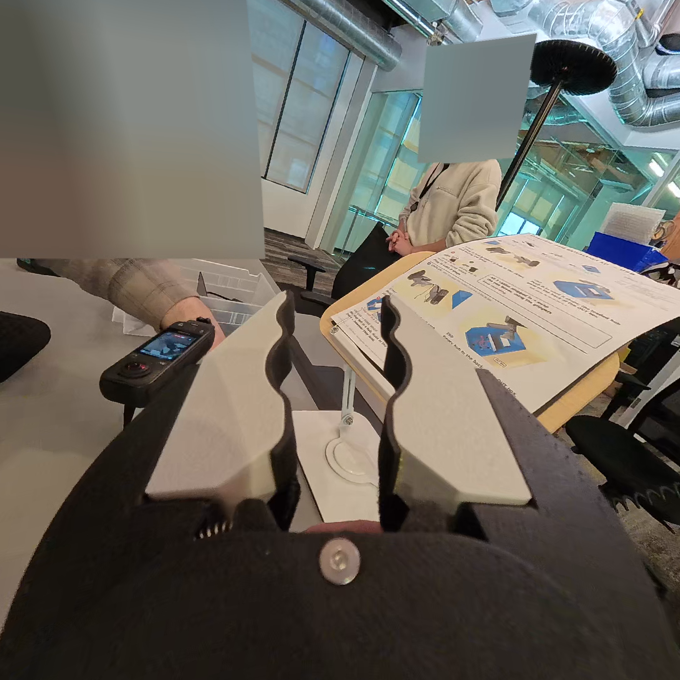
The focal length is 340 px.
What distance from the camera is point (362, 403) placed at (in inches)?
26.90

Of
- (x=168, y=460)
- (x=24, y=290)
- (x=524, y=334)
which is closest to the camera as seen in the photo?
(x=168, y=460)

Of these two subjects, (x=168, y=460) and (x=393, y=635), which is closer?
(x=393, y=635)

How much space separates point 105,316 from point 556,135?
5.13 meters

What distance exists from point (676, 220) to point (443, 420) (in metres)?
2.83

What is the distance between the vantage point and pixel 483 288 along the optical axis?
472 millimetres

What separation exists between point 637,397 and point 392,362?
4.22 m

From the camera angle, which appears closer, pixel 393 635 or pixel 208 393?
pixel 393 635

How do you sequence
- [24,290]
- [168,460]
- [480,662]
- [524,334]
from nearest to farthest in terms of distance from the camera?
1. [480,662]
2. [168,460]
3. [524,334]
4. [24,290]

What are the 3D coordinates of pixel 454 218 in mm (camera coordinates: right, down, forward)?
(486, -519, 1412)

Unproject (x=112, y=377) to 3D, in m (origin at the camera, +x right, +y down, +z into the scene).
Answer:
(-0.180, 0.029, 0.265)

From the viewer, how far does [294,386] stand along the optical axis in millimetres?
646

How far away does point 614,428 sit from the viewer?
1619 mm

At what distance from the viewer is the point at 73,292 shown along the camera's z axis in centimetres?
65.3

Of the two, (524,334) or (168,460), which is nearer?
(168,460)

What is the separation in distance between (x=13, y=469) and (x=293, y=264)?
13.262 feet

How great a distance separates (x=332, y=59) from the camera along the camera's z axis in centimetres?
463.4

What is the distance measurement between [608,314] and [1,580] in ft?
2.10

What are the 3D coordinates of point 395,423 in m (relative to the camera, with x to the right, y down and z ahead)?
(0.013, 0.019, 0.077)

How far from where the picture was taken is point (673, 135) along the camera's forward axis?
9.811ft

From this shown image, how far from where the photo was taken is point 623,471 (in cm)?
130.3

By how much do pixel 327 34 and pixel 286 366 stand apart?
19.763 feet

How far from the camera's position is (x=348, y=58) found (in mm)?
4687
